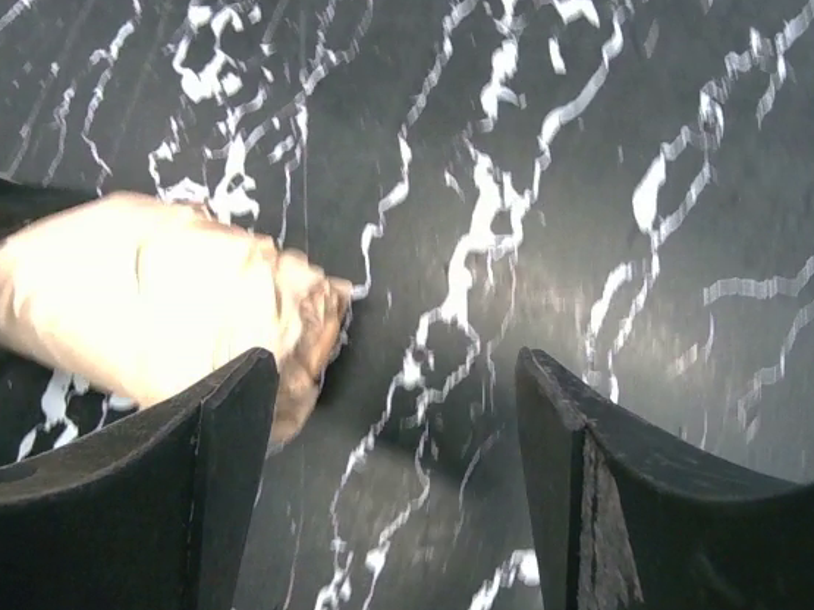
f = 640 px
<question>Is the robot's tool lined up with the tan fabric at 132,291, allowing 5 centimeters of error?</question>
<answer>no</answer>
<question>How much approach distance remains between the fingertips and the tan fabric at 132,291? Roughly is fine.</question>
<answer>About 4 centimeters along the axis.</answer>
